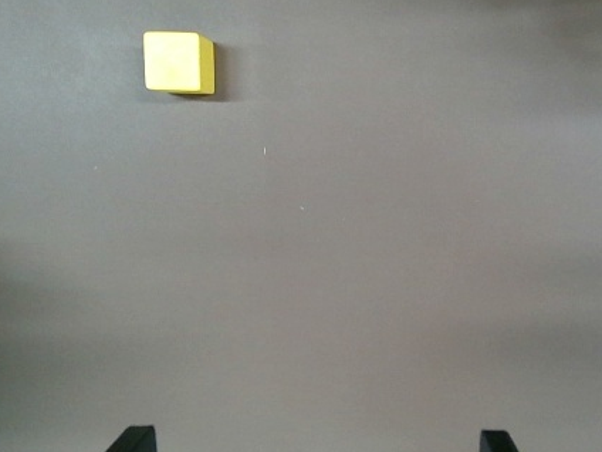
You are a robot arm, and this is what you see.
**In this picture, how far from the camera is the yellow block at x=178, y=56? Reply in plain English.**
Looking through the camera, the yellow block at x=178, y=56 is about 19.1 inches away.

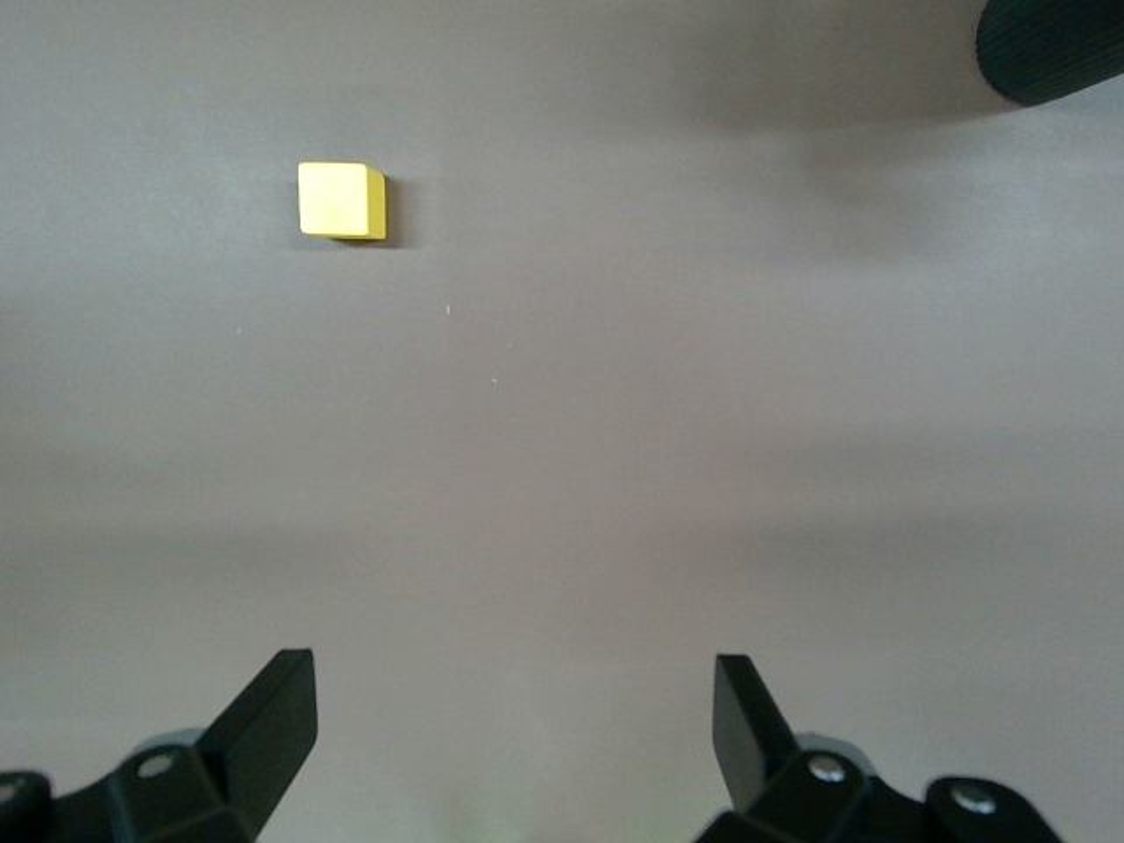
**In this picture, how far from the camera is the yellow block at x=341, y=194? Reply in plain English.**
Looking through the camera, the yellow block at x=341, y=194 is about 19.1 inches away.

